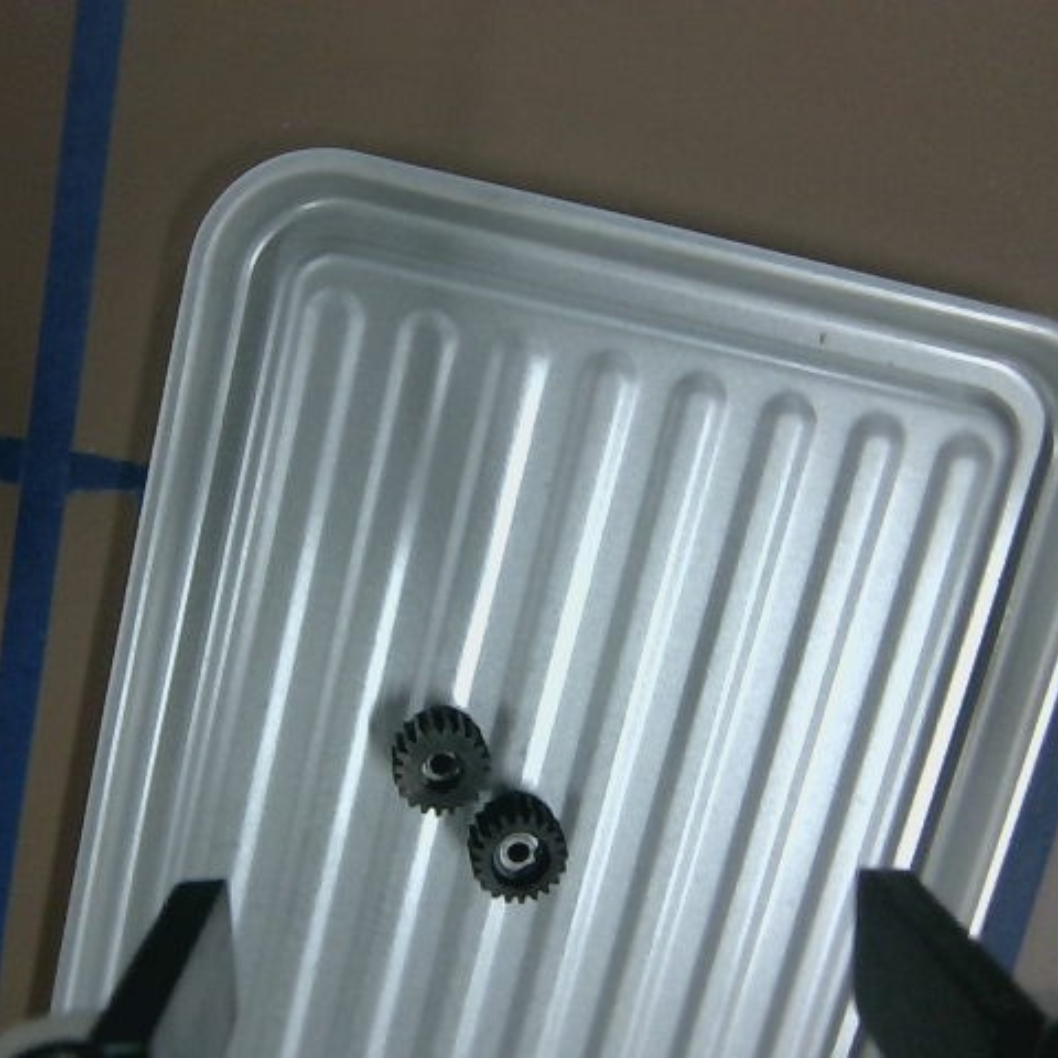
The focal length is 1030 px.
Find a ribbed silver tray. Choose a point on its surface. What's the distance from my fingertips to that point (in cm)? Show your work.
Where the fingertips would meet: at (536, 898), depth ≈ 16.0 cm
Ribbed silver tray: at (305, 441), depth ≈ 22.3 cm
Forward = object depth - fingertip depth = 22.3 - 16.0 = 6.3 cm
Right of the fingertips ≈ -4.6 cm
Down from the fingertips ≈ -7.7 cm
Distance = sqrt(forward^2 + right^2 + down^2) = sqrt(6.3^2 + (-4.6)^2 + (-7.7)^2) = 11.0 cm
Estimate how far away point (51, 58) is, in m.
0.210
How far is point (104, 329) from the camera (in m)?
0.219
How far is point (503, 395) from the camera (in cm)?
22.2
